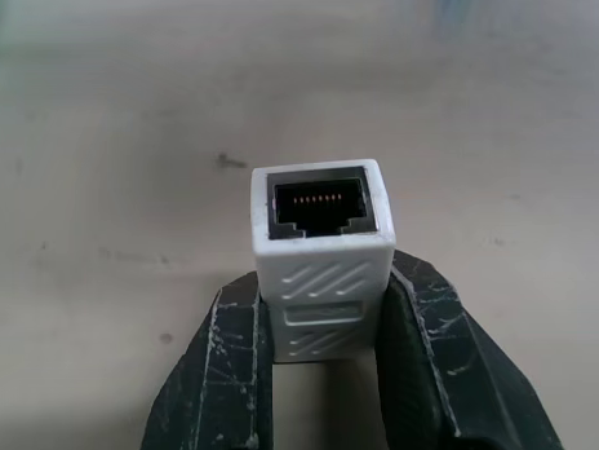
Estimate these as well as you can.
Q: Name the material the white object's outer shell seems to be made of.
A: Hard white plastic
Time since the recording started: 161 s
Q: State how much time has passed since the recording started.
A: 161 seconds
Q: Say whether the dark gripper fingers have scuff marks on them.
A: Yes, the dark fingers are scuffed and scratched.
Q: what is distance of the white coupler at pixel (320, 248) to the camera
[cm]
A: 7.4 centimetres
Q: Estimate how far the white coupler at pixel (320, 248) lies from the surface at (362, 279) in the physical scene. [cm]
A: 0.9 centimetres
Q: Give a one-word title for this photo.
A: Gripped
